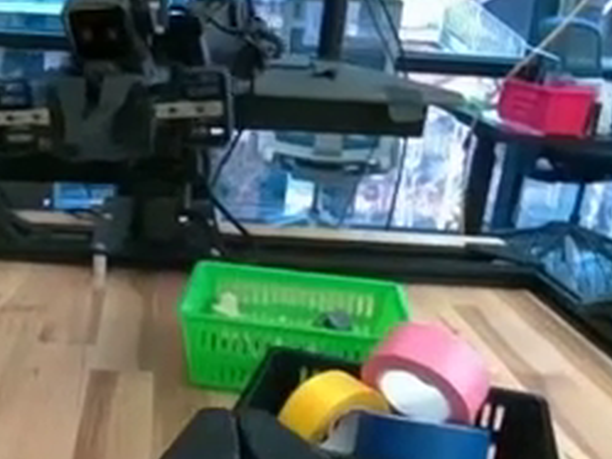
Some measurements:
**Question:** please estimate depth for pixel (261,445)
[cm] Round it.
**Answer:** It's roughly 9 cm from the lens.

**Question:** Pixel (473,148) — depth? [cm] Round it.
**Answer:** Around 283 cm.

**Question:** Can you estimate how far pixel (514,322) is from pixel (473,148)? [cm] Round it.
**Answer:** Roughly 216 cm in a straight line.

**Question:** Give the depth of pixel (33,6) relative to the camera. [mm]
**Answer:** 3418 mm or so.

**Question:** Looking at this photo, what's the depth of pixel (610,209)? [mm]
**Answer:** Approximately 3852 mm.

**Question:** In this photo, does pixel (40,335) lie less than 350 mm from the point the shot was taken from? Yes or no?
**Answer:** No.

